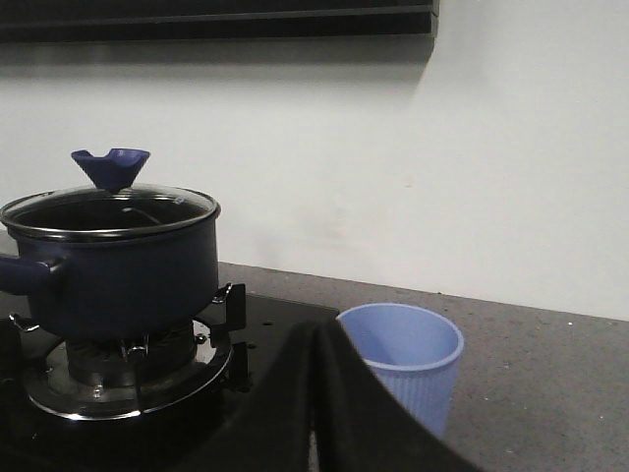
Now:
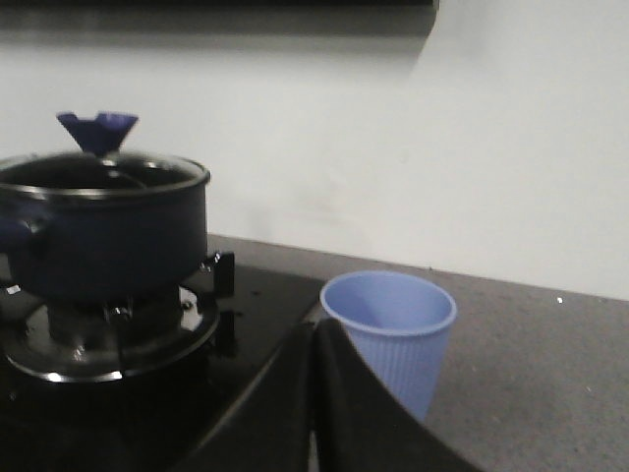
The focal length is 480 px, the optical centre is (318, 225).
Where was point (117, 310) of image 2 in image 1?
[134, 347]
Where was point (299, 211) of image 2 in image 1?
[307, 239]
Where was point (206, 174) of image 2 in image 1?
[216, 206]
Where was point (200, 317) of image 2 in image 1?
[214, 350]
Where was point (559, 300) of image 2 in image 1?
[569, 324]
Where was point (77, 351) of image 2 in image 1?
[95, 389]
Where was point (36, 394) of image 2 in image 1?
[58, 434]
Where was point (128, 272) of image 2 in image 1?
[144, 311]
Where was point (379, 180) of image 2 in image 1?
[386, 207]
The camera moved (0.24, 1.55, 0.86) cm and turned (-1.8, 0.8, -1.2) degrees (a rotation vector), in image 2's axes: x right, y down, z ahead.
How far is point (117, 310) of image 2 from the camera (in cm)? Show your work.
In image 1: (134, 347)
Lens distortion: small
Without the rotation = (134, 347) rotated by (1.8, -0.8, 1.2) degrees = (125, 328)
Parallax in y = 328 - 310 = 18 px
Pixels from centre = 328 - 225 = 103 px
Depth = (focal length * move down - pixels from centre * move ahead) / parallax = (480 * 1.55 - 103 * 0.86) / 18 = (744 - 88.58) / 18 = 655.42 / 18 = 36.4 cm
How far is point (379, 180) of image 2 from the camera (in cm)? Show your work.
In image 1: (386, 207)
Lens distortion: small
Without the rotation = (386, 207) rotated by (1.8, -0.8, 1.2) degrees = (380, 193)
Parallax in y = 193 - 180 = 13 px
Pixels from centre = 193 - 225 = -32 px
Depth = (focal length * move down - pixels from centre * move ahead) / parallax = (480 * 1.55 - (-32) * 0.86) / 13 = (744 - (-27.52)) / 13 = 771.52 / 13 = 59.3 cm
